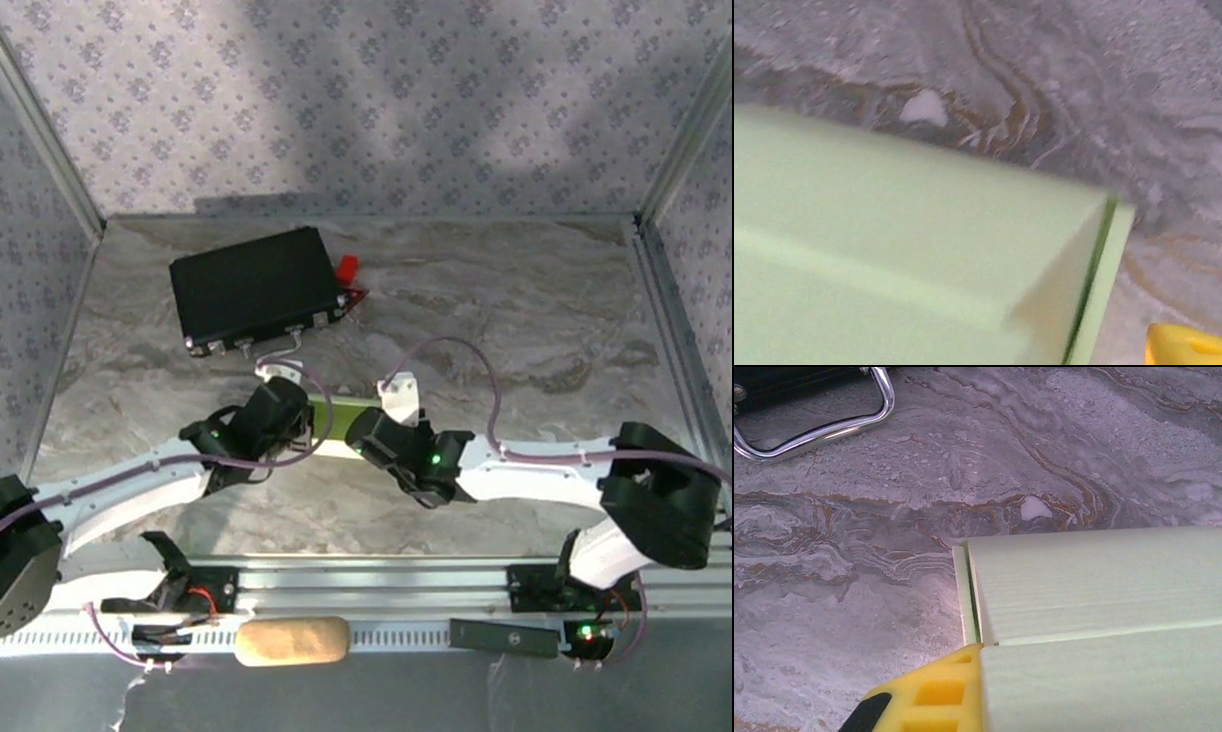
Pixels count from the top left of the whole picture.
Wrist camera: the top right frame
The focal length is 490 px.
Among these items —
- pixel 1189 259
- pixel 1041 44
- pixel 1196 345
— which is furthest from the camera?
pixel 1041 44

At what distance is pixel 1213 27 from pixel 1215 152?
63mm

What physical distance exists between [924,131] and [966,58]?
0.041 m

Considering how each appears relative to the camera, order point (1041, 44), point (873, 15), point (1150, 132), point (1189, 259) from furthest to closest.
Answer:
point (873, 15) → point (1041, 44) → point (1150, 132) → point (1189, 259)

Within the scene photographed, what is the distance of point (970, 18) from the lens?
235 millimetres

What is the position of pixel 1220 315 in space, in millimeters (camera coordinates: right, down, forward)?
(85, 47, 165)

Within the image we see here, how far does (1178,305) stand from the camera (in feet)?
0.555

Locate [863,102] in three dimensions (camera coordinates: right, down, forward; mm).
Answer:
(-51, -37, 227)

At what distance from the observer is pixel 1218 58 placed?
203 mm

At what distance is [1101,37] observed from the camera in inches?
8.56

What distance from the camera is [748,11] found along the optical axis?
0.858ft

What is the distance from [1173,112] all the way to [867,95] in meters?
0.136

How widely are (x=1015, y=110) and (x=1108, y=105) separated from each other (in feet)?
0.131

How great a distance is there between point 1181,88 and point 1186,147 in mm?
28

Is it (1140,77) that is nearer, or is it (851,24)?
(1140,77)

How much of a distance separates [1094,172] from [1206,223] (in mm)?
47

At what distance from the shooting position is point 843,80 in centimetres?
23.3

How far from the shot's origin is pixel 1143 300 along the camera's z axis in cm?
17.2

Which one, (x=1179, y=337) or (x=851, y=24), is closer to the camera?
(x=1179, y=337)

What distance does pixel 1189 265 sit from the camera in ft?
0.569

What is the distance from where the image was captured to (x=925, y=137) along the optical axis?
0.699 ft

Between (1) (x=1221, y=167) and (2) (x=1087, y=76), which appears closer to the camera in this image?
(1) (x=1221, y=167)

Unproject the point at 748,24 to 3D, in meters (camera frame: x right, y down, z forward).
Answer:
(-0.116, -0.081, 0.258)
